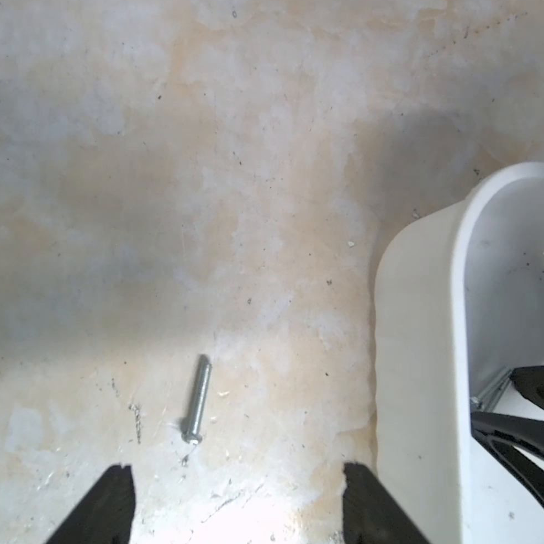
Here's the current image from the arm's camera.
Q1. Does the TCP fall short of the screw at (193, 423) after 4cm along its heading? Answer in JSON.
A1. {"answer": true}

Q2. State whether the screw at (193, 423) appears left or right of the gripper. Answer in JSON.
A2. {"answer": "left"}

